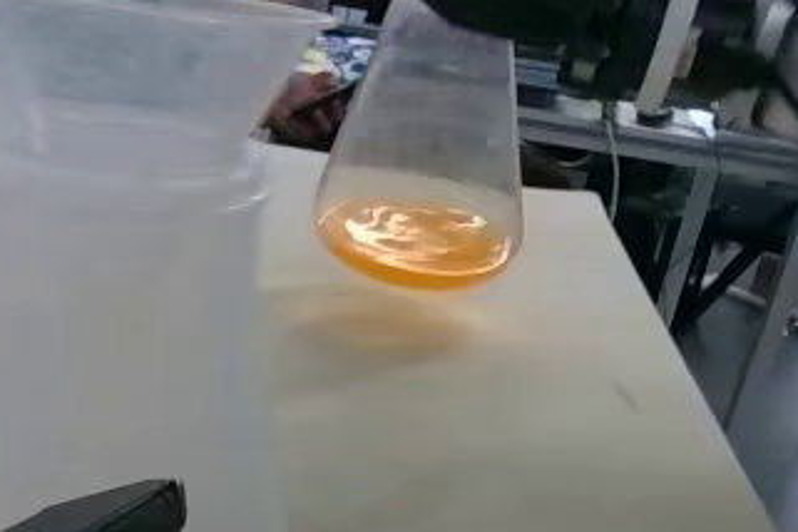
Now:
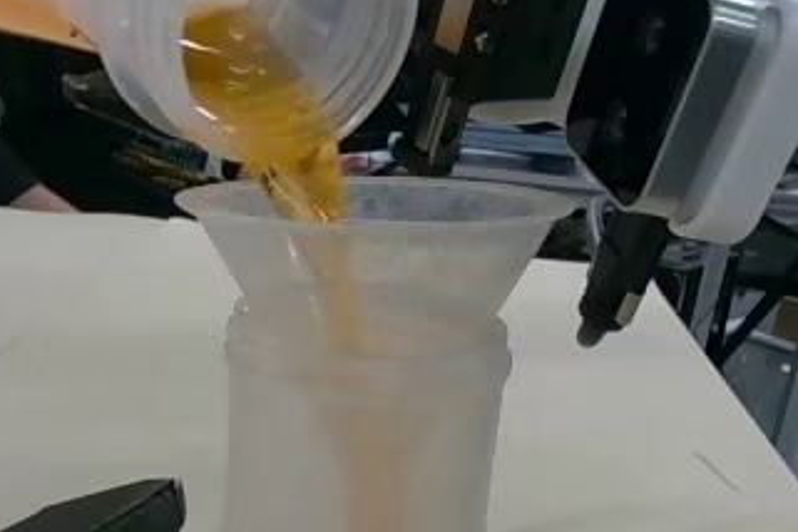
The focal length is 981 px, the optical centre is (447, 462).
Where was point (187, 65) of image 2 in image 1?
moved
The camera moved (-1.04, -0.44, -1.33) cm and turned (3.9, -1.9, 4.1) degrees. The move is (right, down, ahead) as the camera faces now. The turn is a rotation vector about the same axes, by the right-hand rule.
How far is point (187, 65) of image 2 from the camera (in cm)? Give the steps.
Same point in image 1: it moved, so can't triangulate
Estimated depth: about 14.2 cm
